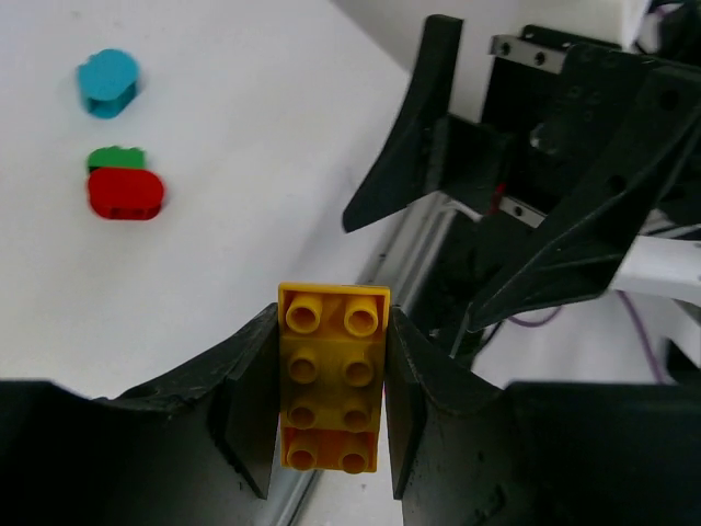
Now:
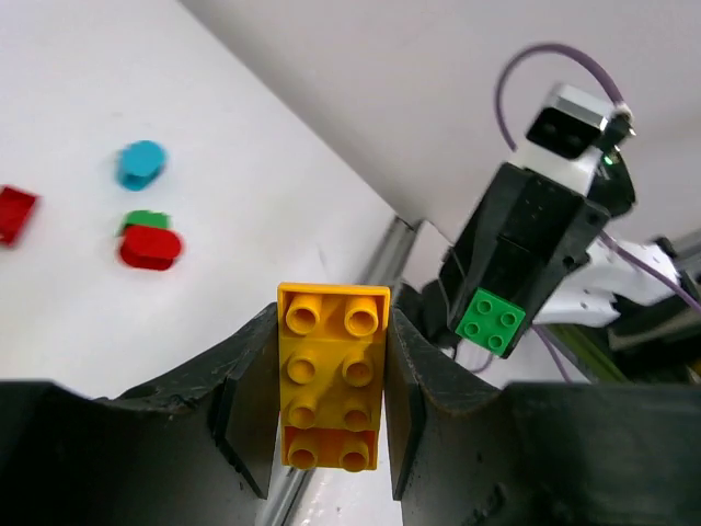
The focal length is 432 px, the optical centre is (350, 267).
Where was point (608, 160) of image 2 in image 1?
out of view
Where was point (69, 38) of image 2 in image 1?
out of view
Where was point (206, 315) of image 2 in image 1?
[203, 270]
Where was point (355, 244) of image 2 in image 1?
hidden
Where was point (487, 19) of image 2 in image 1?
out of view
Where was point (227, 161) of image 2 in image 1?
[225, 66]
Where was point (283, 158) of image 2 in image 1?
[300, 54]
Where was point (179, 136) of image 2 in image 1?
[160, 37]
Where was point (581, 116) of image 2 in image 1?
out of view
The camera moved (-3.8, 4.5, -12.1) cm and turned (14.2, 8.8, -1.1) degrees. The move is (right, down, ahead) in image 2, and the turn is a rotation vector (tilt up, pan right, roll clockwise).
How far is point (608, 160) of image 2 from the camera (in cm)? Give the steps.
Same point in image 1: out of view, so can't triangulate
Depth by eye ≈ 33.3 cm
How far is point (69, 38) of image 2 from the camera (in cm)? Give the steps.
Same point in image 1: out of view, so can't triangulate
Depth by eye ≈ 57.0 cm
